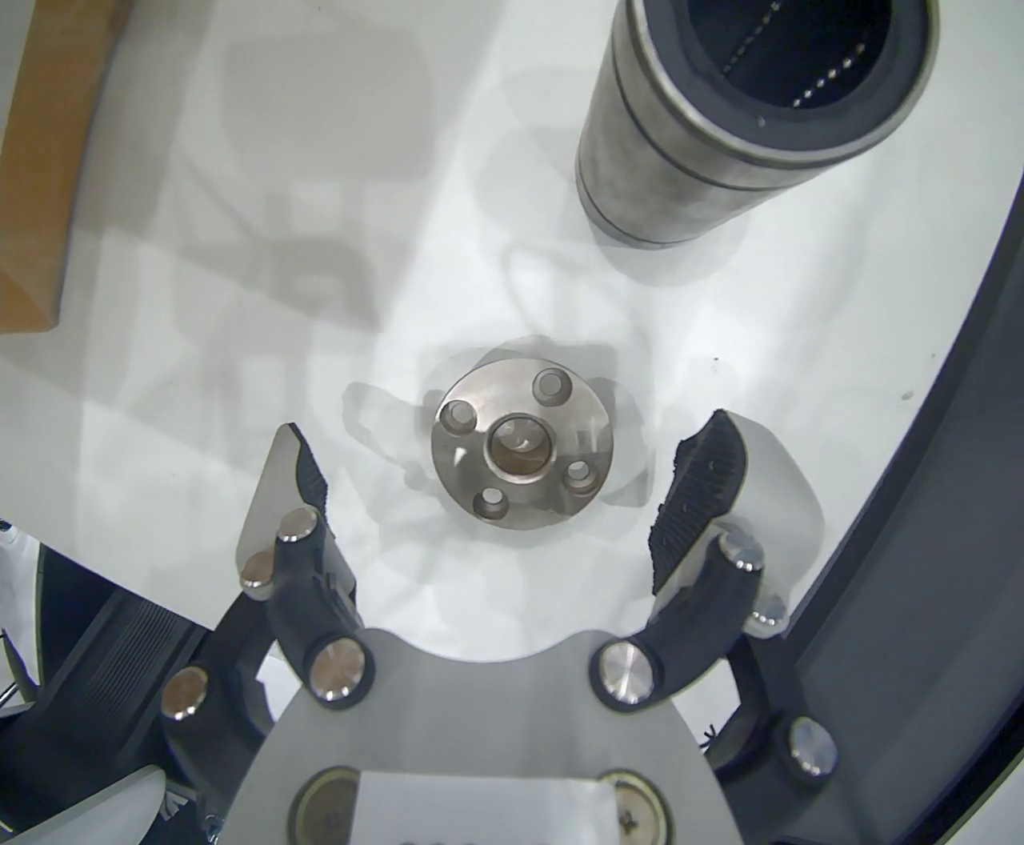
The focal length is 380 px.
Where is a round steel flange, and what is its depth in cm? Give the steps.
Position in the image: (521, 438)
Edges: (431, 444), (612, 444)
Size in pixels = 612 - 431 = 181 px
Physical size: about 5.2 cm
Distance = focal length * physical size / size in pixels = 380 * 5.2 / 181 = 10.9 cm
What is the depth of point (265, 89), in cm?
12.2
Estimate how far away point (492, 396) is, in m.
0.109
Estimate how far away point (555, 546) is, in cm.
14.9
